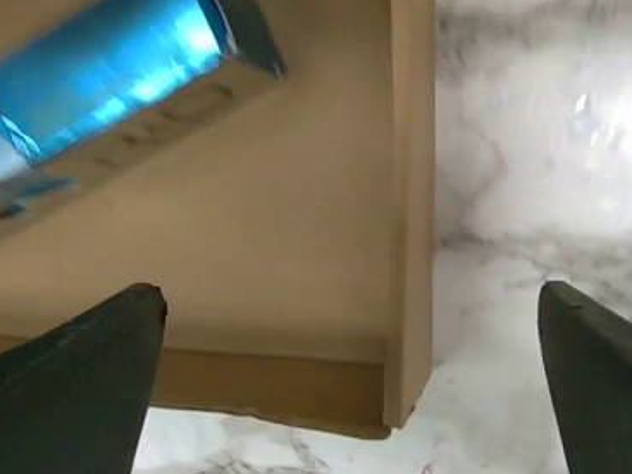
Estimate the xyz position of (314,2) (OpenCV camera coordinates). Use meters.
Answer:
(-0.001, -0.087, 0.250)

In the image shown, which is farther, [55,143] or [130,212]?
[130,212]

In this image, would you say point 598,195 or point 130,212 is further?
point 130,212

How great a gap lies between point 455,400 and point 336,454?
0.052 meters

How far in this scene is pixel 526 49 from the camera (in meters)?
0.227

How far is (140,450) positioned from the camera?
0.959 ft

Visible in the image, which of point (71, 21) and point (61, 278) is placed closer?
point (71, 21)

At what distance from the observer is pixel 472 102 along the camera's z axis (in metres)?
0.235

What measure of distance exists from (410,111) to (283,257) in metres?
0.094

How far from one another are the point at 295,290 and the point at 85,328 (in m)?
0.146

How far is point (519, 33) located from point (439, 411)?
0.139 metres

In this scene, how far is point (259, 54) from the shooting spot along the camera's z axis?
232mm

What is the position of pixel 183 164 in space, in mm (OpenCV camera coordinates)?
(-52, -29, 273)

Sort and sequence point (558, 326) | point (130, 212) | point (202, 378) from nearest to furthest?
point (558, 326) < point (202, 378) < point (130, 212)

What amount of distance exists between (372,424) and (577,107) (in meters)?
0.125

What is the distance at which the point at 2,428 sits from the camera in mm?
91

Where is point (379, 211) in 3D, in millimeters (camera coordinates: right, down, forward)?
(24, -10, 249)

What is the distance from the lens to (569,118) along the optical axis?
224mm

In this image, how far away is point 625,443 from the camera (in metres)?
0.096

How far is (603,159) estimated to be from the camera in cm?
22.2

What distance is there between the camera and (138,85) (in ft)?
0.723

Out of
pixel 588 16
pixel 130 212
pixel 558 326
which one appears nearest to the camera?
pixel 558 326
